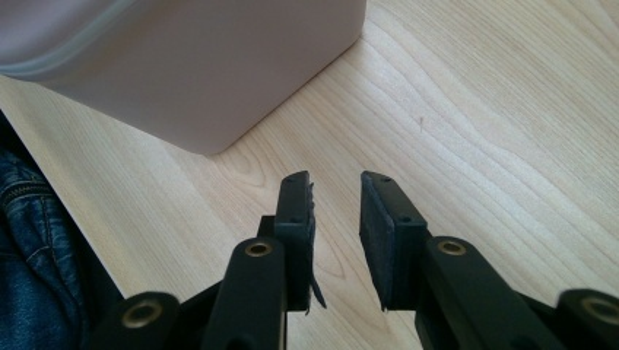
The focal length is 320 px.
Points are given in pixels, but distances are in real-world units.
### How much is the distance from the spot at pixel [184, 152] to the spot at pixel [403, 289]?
It's about 7 inches.

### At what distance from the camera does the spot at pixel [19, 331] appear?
I'd estimate 9 inches.

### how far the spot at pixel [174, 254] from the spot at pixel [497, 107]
Around 9 inches.

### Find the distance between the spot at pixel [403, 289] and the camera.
About 3 inches.

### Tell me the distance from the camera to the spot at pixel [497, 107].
Maybe 8 inches.

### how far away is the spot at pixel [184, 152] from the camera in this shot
It's roughly 8 inches from the lens.

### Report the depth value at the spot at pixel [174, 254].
About 8 inches.

